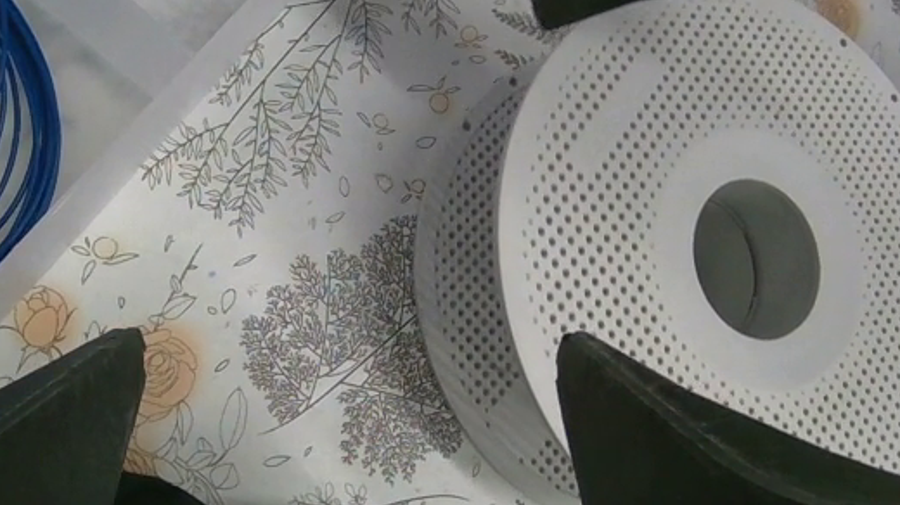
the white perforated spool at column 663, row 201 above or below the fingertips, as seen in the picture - Above.
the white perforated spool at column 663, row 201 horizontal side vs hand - Right.
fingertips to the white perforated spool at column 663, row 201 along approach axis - 84 mm.
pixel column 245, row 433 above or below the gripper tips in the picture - Below.
